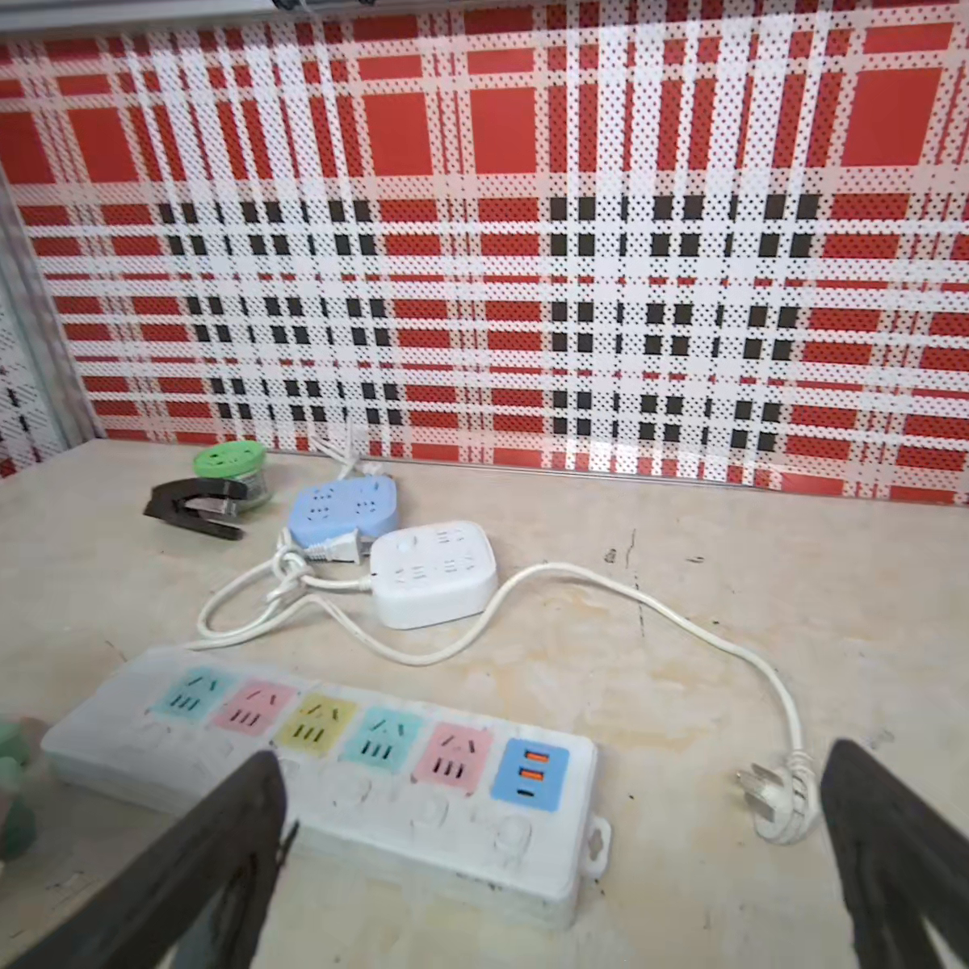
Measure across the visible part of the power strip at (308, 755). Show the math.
Actual size ≈ 31.1 cm
Endpoints: (96, 692), (610, 845)
Size in pixels = √((610 - 96)² + (845 - 692)²) = 536 px
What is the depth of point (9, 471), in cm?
71.9
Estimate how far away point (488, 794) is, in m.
0.268
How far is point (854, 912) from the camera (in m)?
0.084
